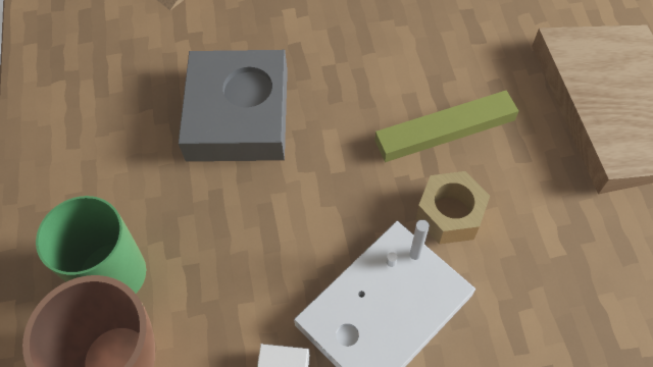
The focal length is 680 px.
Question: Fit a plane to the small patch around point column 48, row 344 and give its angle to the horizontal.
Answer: 82°

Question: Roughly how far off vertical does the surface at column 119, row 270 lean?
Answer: 2°

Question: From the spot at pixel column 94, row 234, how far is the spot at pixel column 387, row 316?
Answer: 183mm

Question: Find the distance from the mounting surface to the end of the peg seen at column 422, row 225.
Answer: 42mm

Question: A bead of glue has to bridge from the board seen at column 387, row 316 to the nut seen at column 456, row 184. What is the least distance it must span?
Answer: 11mm

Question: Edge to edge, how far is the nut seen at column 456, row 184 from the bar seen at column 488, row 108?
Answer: 29mm

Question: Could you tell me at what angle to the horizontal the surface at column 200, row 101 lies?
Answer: 0°

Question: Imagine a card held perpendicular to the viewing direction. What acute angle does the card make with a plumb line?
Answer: 62°

